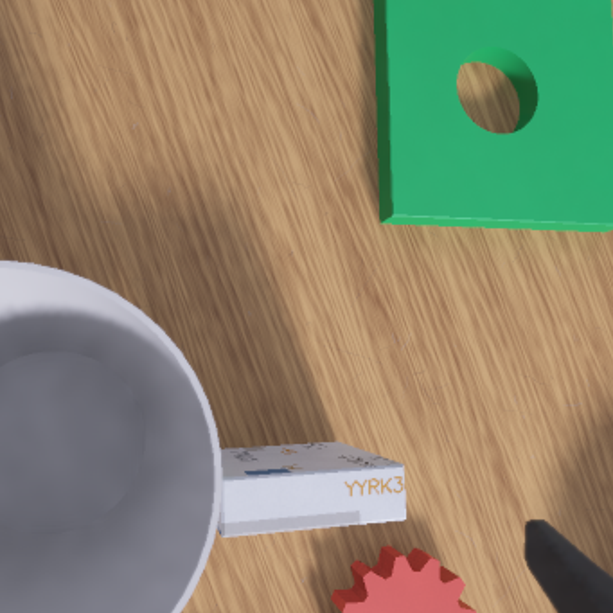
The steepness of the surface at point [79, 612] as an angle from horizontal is 82 degrees.
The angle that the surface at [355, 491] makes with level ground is 0 degrees.
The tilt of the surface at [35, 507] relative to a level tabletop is 0 degrees.
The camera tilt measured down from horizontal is 75 degrees.
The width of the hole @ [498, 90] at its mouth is 3.7 centimetres.
